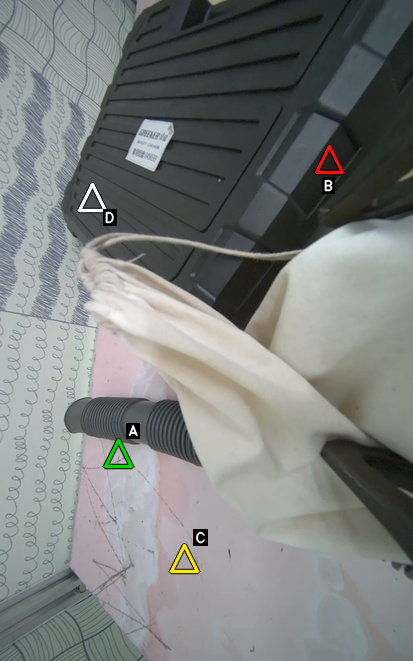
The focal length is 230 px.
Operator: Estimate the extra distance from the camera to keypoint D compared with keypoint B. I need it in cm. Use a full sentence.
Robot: Relative to keypoint B, keypoint D is further back by 16.4 cm.
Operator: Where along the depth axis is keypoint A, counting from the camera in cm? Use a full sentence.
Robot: The estimated depth of keypoint A from the camera is 29.4 cm.
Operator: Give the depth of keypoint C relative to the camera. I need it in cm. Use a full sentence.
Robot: The z-distance from the camera to keypoint C is 21.1 cm.
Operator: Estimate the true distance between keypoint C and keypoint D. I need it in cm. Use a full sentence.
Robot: Keypoint D lies at a distance from keypoint C of about 39.8 cm.
